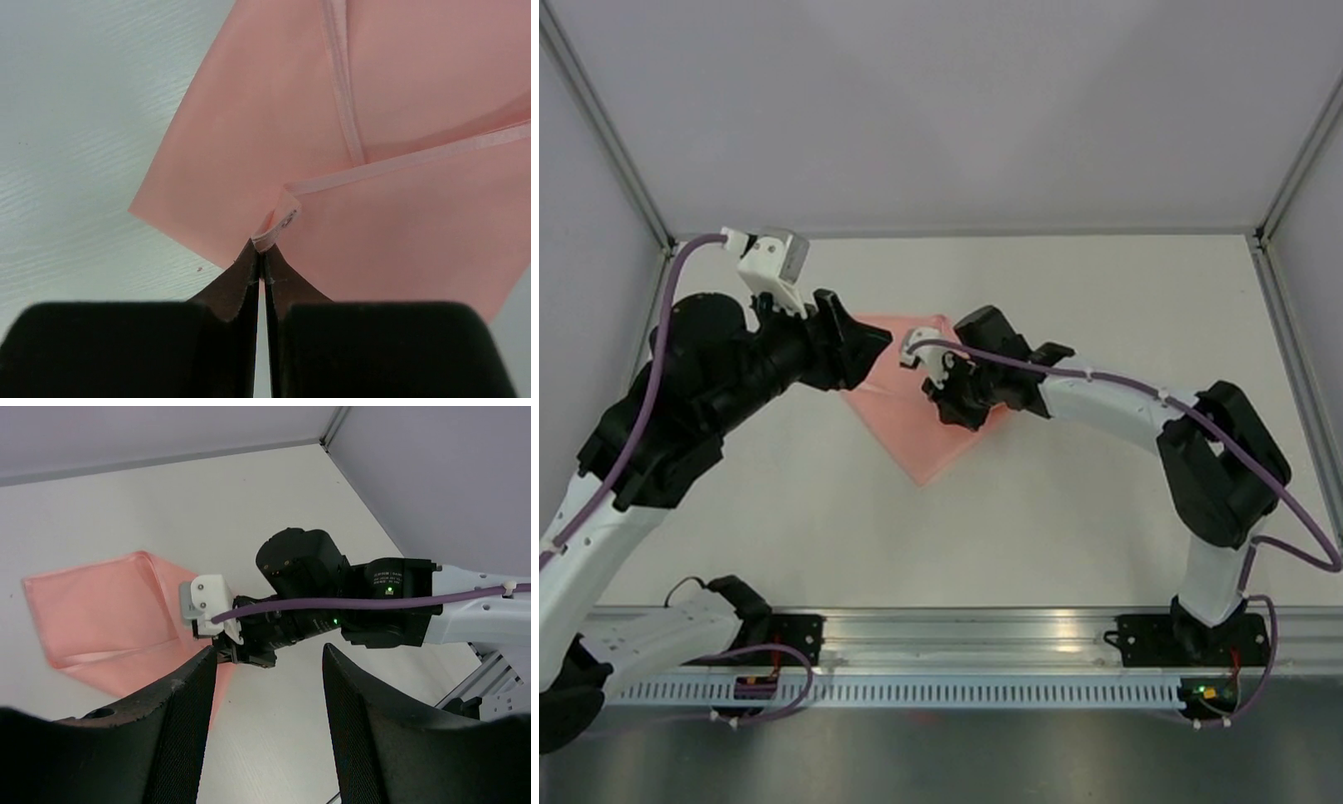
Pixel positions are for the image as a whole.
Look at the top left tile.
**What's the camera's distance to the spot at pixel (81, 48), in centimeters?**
20.4 centimeters

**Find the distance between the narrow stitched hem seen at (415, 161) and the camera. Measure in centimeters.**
20.3 centimeters

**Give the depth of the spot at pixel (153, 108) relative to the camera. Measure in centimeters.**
20.8 centimeters

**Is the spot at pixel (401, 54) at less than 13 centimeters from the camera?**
no

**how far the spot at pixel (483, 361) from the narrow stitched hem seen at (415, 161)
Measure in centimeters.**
19.3 centimeters

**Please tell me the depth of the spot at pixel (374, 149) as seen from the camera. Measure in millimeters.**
205 millimeters

